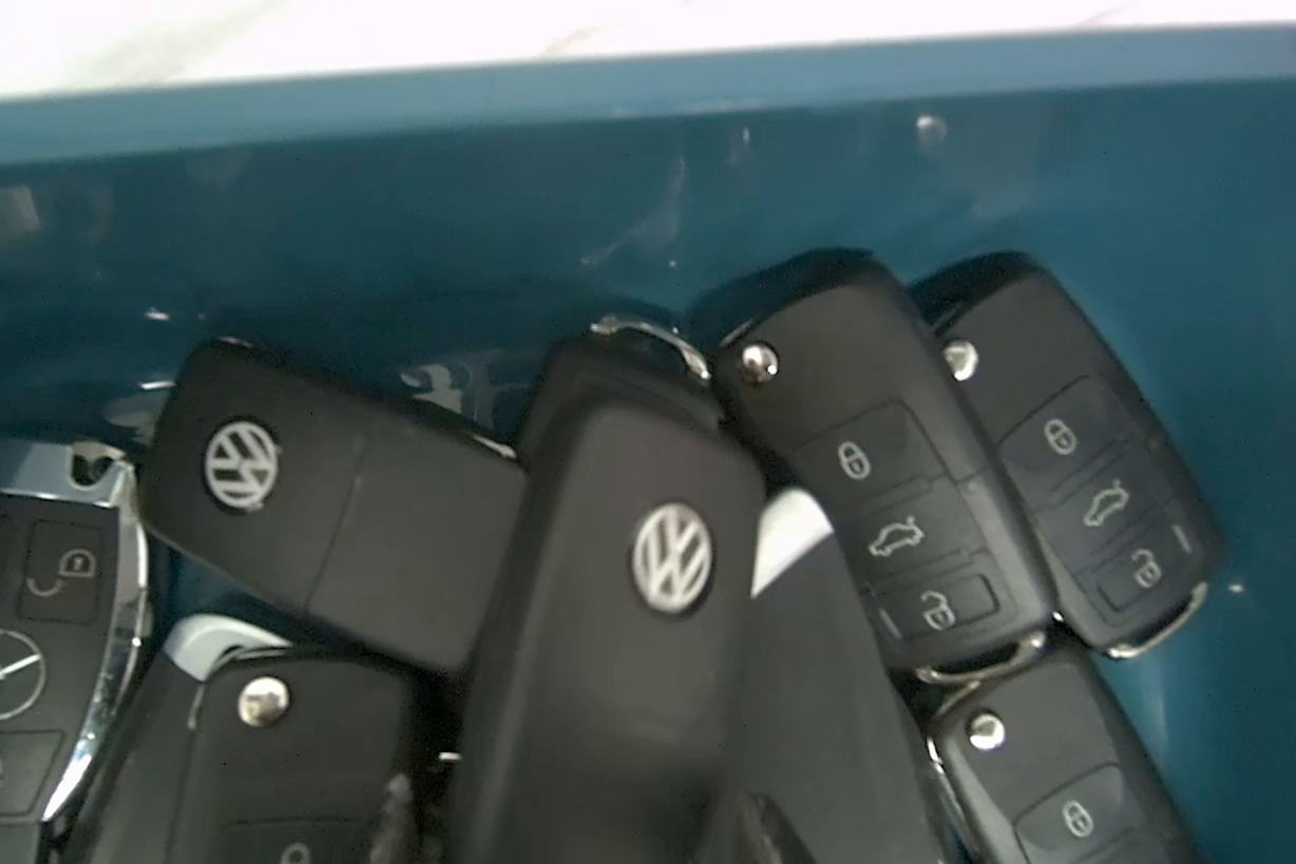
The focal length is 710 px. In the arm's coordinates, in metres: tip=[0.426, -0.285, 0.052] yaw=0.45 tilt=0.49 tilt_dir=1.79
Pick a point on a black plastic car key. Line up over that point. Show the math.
Black plastic car key: at (607, 665)
Where the gripper would land: (548, 822)
Offset right in the image ≈ 0.006 m
Offset up in the image ≈ 0.024 m
Image right, in the arm's axes = (cos(yaw), sin(yaw)) = (cos(0.45), sin(0.45)) = (0.900, 0.435)
Image up, in the arm's axes = (-sin(yaw), cos(yaw)) = (-0.435, 0.900)
Move = offset right · image right + offset up · image up = 0.006 · (0.900, 0.435) + 0.024 · (-0.435, 0.900) = (-0.005, 0.024) m
New position = tip + move = (0.426, -0.285) + (-0.005, 0.024) = (0.421, -0.261) m
Distance to move = √((-0.005)² + 0.024²) = 0.025 m
Lined up before the move (within 0.02 m)? 0.025 ≥ 0.02, so no
